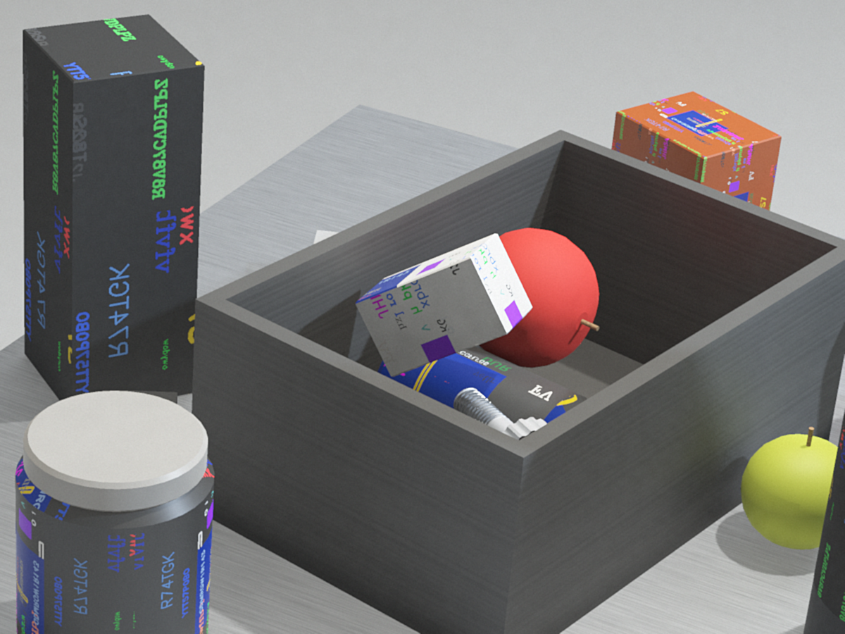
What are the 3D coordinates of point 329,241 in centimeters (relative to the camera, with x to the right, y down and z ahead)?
(-4.8, -3.8, 121.8)

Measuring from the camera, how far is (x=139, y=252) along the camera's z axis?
1.25m

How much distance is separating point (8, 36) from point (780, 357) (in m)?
2.56

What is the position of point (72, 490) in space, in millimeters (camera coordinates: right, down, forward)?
(-151, 75, 1025)

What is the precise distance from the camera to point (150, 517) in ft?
3.39

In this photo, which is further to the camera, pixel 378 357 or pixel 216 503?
pixel 378 357

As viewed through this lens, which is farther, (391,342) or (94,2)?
(94,2)

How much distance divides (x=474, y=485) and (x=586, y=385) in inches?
11.07

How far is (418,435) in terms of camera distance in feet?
3.56

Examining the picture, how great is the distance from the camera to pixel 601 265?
136.6 centimetres

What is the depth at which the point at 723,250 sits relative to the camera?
130.6 cm

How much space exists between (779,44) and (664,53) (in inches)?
8.08

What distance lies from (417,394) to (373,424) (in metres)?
0.03

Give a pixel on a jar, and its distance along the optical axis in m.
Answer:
[113,518], 1.028 m

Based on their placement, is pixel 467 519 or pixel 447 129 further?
pixel 447 129

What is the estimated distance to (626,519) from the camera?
115.1cm

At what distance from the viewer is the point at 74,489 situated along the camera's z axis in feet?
3.36

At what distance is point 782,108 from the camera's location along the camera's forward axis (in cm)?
358.8
